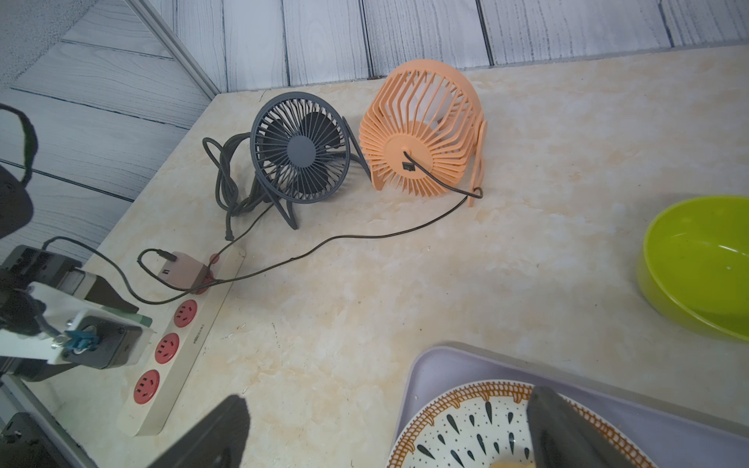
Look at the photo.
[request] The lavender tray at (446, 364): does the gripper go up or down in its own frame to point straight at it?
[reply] The gripper should go down.
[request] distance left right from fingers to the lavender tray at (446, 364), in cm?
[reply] Approximately 6.7 centimetres to the right.
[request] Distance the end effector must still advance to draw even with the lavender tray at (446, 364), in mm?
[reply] Estimated 122 millimetres.
